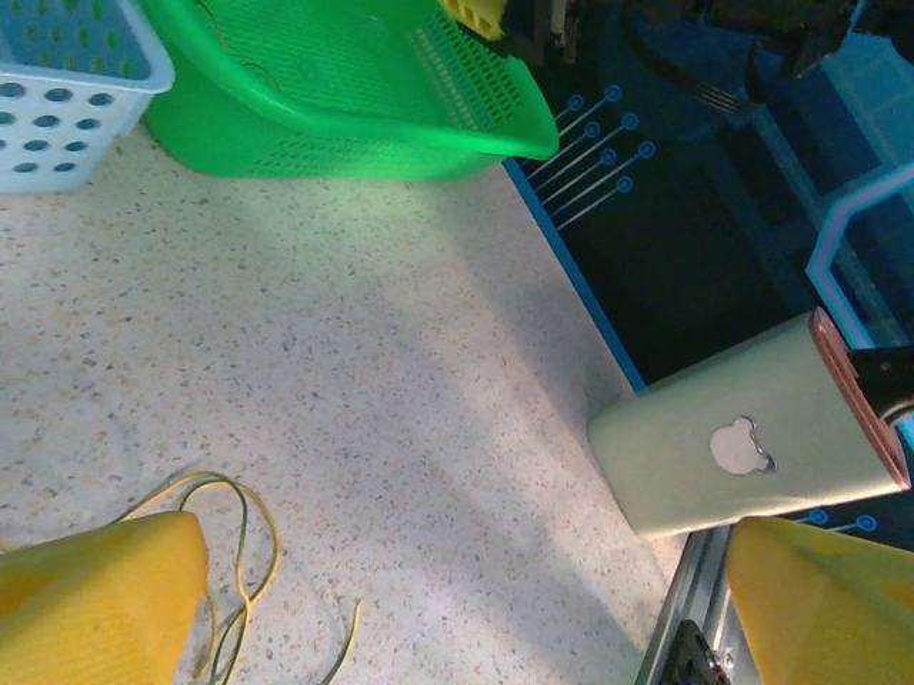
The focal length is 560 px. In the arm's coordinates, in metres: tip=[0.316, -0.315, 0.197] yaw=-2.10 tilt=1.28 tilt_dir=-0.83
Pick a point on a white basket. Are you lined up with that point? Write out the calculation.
White basket: pixel (100, 57)
Going straight down, the gripper lands at: (102, 668)
Gap right in the image ~ -0.106 m
Gap up in the image ~ 0.210 m
Image right, in the arm's axes = (cos(yaw), sin(yaw)) = (cos(-2.10), sin(-2.10)) = (-0.505, -0.863)
Image up, in the arm's axes = (-sin(yaw), cos(yaw)) = (0.863, -0.505)
Move = gap right * image right + gap up * image up = -0.106 * (-0.505, -0.863) + 0.210 * (0.863, -0.505) = (0.235, -0.015) m
Target = tip + move = (0.316, -0.315) + (0.235, -0.015) = (0.551, -0.330) m
Length of the move = sqrt(0.235**2 + (-0.015)**2) = 0.235 m
Lined up (within 0.02 m)? 0.235 >= 0.02, so no
